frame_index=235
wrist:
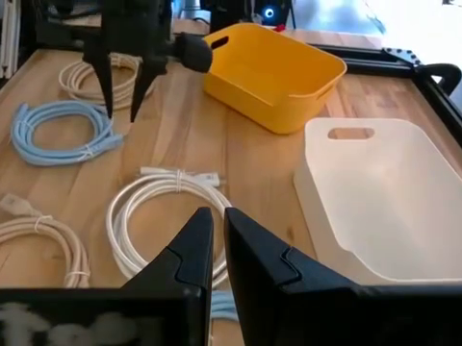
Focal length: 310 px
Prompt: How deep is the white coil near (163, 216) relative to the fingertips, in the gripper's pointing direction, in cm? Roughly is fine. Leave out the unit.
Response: 22

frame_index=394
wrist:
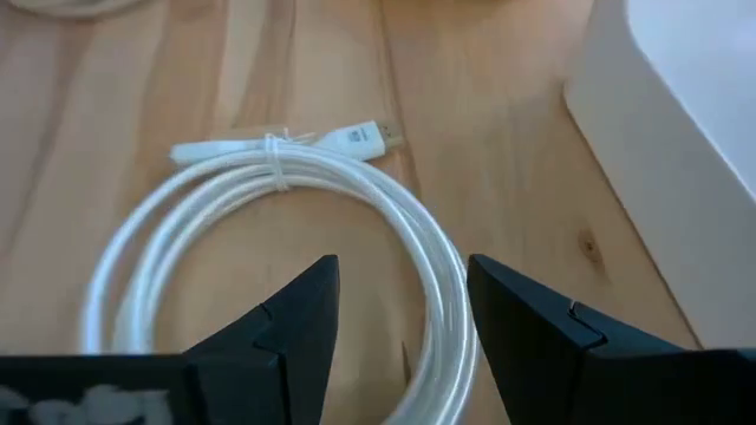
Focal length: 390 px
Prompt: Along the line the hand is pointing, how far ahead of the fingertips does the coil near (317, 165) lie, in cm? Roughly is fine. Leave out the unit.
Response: 7

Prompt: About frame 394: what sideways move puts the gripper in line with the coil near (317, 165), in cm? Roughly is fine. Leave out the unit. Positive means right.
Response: -4

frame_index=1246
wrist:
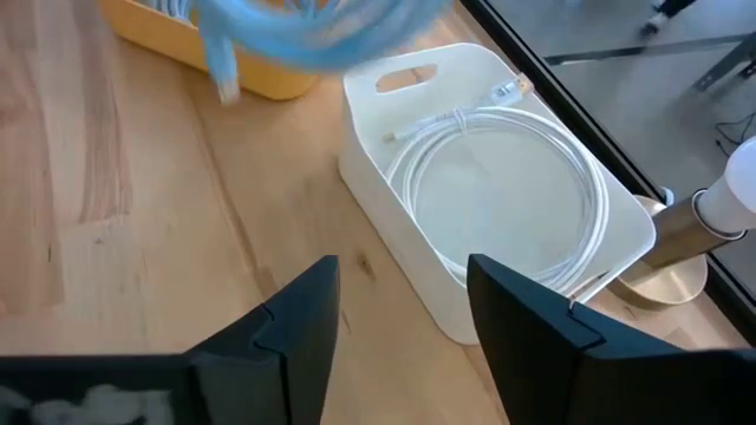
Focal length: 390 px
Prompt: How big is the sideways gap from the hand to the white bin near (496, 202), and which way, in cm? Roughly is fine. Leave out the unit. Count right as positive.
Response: 9

